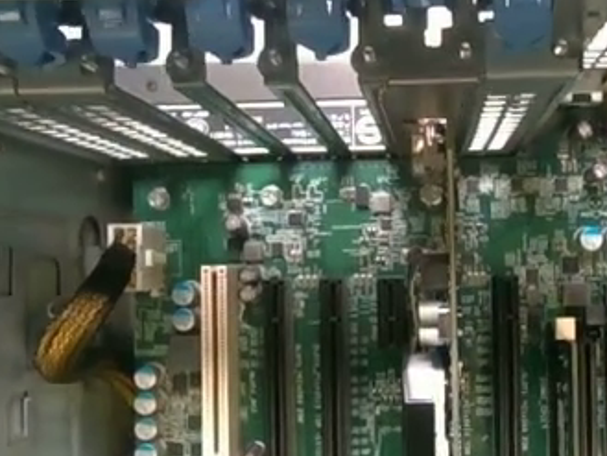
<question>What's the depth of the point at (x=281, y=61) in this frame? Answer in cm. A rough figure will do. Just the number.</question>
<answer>16</answer>
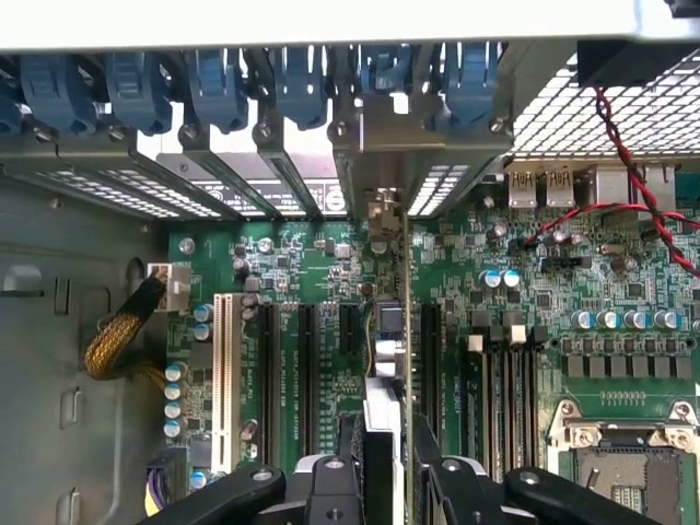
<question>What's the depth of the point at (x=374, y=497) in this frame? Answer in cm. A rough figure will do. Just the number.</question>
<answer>11</answer>
